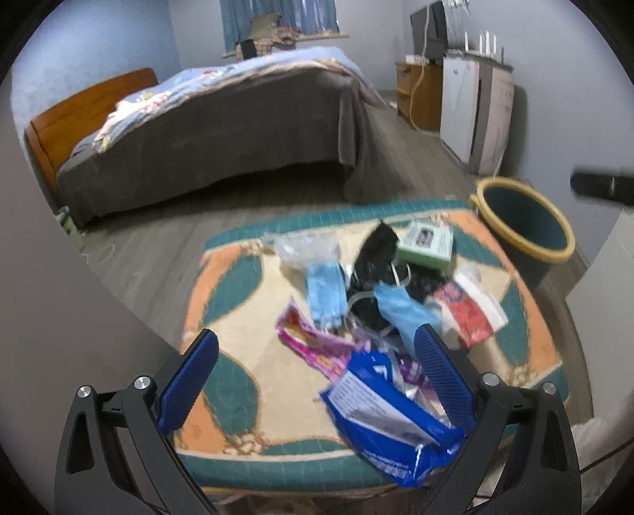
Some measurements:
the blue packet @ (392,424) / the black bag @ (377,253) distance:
210 mm.
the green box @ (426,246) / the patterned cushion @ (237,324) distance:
270 mm.
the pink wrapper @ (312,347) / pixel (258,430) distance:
117 mm.
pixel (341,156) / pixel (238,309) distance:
613 mm.
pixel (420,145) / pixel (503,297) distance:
1258 mm.
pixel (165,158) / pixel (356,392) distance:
1093 mm.
